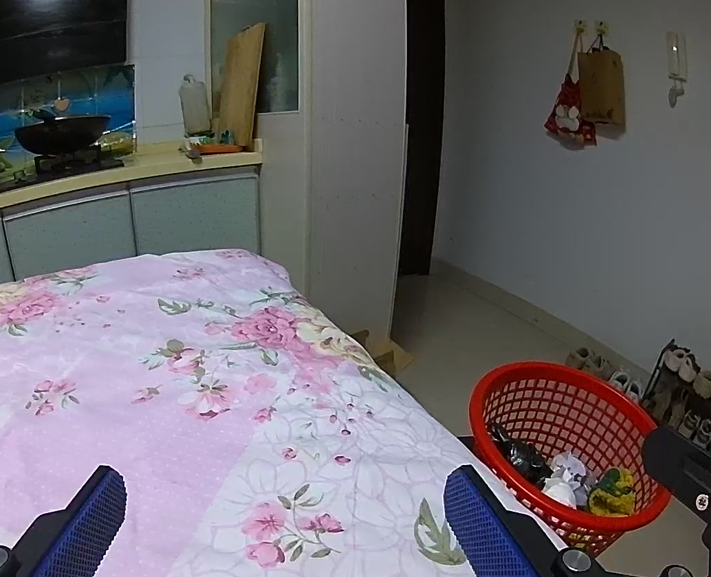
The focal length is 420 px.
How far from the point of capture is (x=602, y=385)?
15.03 inches

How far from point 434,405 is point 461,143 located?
1.574m

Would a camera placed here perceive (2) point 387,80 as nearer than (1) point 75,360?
No

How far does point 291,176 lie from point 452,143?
159.9 centimetres

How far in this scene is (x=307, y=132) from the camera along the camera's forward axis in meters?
0.982

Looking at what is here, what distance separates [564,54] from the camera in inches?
64.31

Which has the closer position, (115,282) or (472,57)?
(115,282)

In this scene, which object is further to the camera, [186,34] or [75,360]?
[186,34]

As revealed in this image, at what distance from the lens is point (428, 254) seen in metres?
2.646

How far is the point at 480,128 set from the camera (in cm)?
218.2

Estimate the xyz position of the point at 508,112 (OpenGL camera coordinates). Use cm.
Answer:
(82.8, 94.0, -201.0)

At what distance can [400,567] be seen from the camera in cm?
17.2

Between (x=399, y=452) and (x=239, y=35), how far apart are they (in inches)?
54.08

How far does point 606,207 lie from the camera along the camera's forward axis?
1.699 meters

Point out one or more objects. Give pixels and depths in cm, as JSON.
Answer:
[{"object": "floral quilt", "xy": [76, 417], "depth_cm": 24.4}]

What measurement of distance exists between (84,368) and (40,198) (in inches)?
34.41

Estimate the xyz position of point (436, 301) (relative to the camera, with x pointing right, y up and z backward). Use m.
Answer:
(0.440, -0.060, -2.270)

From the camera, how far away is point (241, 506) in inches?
7.79
